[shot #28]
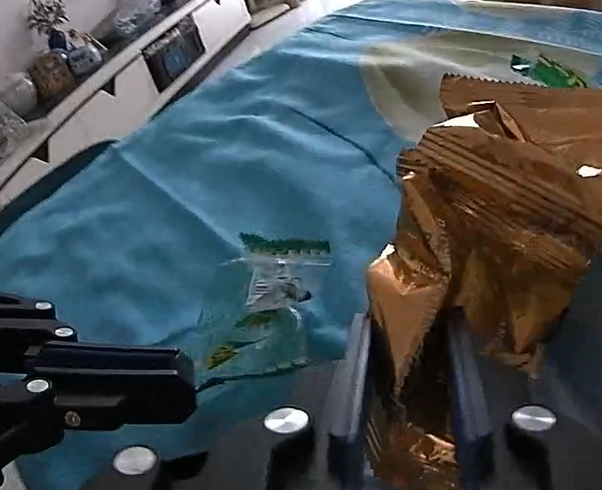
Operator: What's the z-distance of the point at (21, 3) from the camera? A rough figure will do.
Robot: 1699 mm
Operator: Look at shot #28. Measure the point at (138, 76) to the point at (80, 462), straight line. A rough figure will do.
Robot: 2090 mm
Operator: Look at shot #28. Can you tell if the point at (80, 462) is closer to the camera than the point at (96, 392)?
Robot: nope
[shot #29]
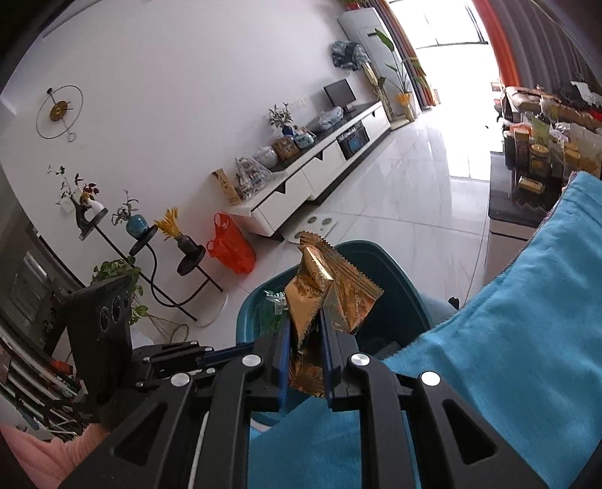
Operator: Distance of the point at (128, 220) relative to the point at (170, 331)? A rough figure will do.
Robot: 882 mm
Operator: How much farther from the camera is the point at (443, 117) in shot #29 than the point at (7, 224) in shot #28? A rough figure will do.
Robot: 1572 mm
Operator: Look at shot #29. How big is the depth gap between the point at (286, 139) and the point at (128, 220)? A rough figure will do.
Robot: 624 mm
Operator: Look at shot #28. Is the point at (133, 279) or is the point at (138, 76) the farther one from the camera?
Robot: the point at (138, 76)
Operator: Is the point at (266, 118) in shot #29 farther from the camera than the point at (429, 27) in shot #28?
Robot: yep
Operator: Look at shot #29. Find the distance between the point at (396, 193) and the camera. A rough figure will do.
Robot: 1438 mm
